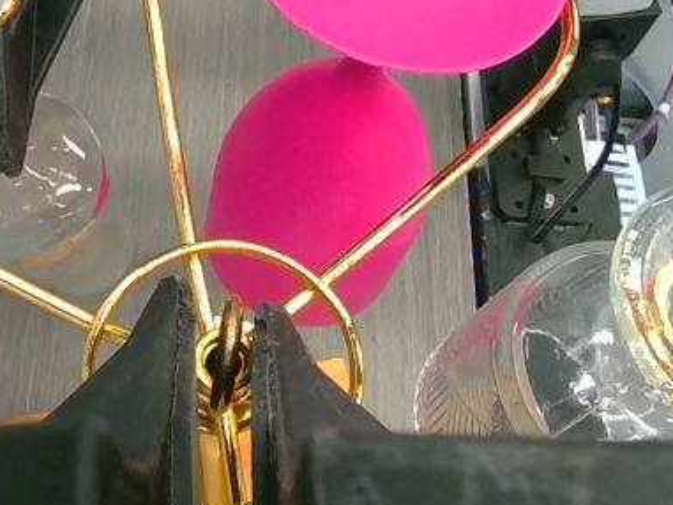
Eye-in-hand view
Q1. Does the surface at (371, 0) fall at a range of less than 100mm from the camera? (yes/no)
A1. No

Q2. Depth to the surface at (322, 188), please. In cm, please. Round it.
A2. Approximately 25cm

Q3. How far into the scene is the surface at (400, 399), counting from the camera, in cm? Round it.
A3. Approximately 49cm

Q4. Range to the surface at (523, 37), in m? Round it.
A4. Approximately 0.17m

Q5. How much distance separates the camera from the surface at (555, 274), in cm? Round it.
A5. Approximately 18cm

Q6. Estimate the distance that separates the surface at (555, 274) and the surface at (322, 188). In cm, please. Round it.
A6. Approximately 9cm

